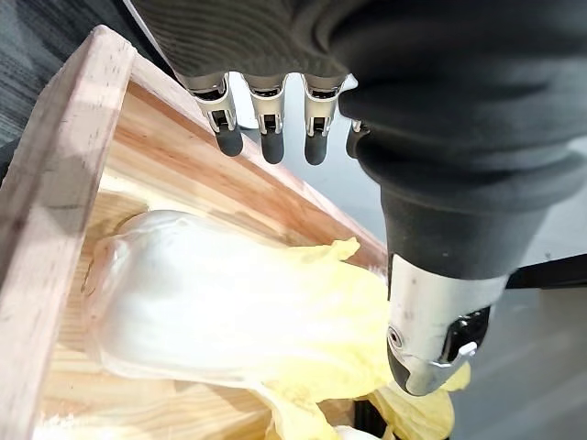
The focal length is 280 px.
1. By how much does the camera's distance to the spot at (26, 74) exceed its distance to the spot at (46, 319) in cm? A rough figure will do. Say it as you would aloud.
fifty centimetres
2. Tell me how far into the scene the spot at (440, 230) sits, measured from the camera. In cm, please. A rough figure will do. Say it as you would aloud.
seven centimetres
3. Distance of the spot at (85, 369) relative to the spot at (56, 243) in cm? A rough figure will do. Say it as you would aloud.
eight centimetres
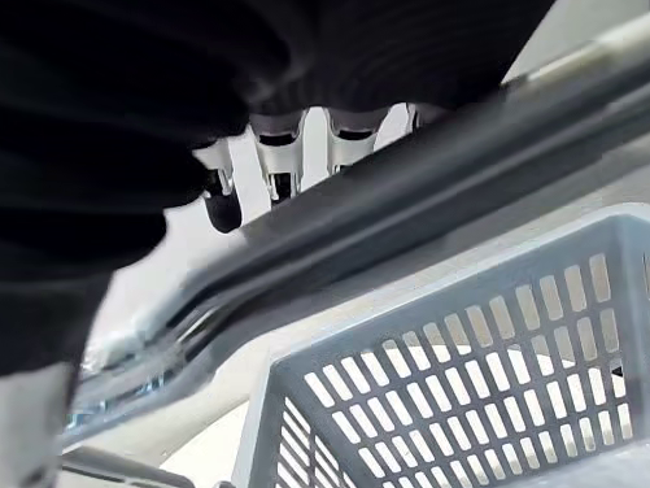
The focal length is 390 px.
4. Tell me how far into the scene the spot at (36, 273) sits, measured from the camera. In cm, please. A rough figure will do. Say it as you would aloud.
six centimetres
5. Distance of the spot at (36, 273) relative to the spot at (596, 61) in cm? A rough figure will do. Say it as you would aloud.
eleven centimetres
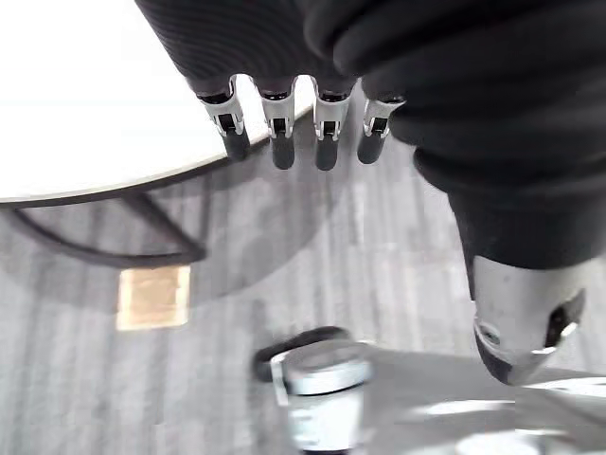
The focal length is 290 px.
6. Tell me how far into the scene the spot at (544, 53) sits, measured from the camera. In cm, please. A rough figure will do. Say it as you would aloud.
five centimetres
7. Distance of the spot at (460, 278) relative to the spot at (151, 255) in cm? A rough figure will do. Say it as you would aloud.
sixty-three centimetres
